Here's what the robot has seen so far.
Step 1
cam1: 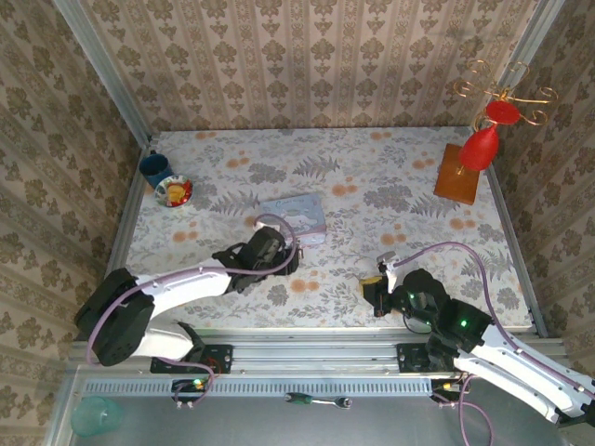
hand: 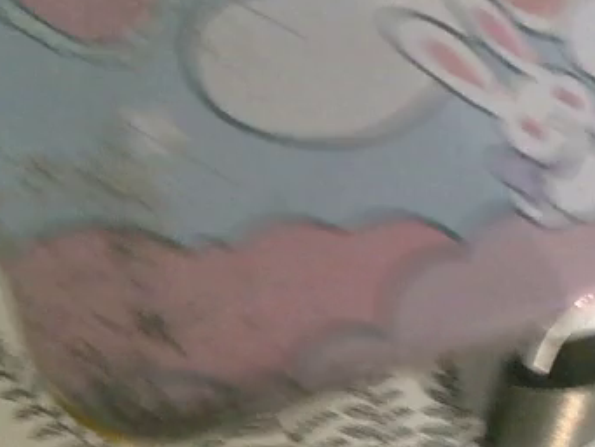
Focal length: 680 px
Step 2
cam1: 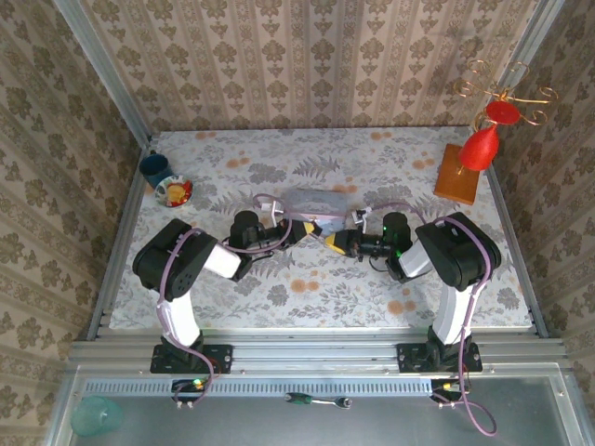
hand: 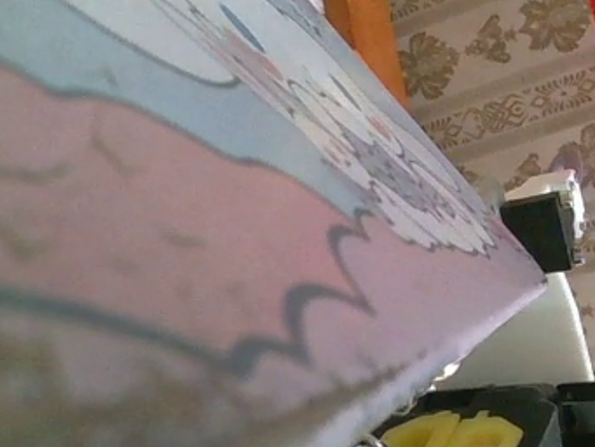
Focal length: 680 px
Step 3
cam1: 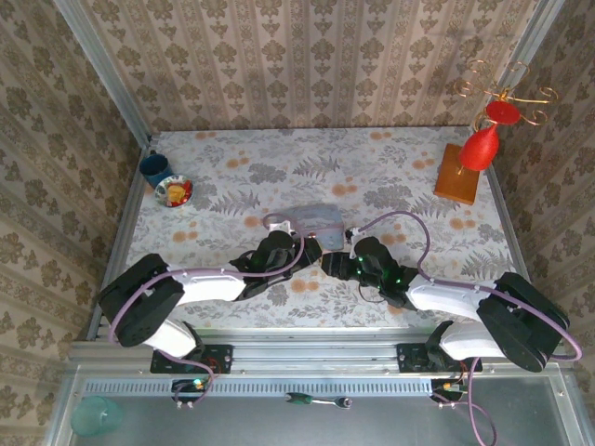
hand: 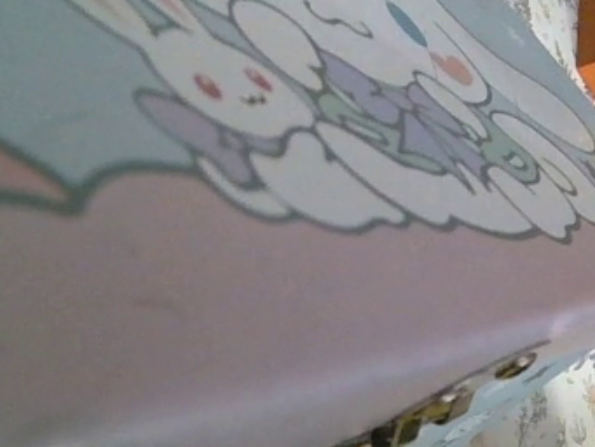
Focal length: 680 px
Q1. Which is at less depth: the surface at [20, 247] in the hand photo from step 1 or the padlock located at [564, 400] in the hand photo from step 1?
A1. surface at [20, 247] in the hand photo from step 1

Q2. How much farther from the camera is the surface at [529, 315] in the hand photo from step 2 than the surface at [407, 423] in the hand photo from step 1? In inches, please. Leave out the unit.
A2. 2.3

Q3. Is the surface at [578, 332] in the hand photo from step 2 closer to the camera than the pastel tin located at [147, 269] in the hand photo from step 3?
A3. No

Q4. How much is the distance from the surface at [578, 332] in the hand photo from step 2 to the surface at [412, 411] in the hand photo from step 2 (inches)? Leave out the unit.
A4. 2.2

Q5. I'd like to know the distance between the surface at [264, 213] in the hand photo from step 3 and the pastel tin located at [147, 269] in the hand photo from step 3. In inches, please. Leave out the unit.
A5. 0.5

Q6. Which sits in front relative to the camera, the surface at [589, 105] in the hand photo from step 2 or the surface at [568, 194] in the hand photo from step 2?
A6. surface at [568, 194] in the hand photo from step 2

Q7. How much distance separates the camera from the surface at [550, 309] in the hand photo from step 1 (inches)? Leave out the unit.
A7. 3.0

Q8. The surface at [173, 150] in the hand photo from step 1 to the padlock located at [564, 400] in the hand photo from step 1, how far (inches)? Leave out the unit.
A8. 3.8

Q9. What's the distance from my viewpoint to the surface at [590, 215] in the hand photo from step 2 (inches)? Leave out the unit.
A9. 25.3

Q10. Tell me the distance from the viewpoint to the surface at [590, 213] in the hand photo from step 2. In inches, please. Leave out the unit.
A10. 25.3

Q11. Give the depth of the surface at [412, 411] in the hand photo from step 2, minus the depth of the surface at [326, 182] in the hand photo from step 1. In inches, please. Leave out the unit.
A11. 4.9

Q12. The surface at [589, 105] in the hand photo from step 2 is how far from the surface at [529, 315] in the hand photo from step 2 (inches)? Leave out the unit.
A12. 19.8

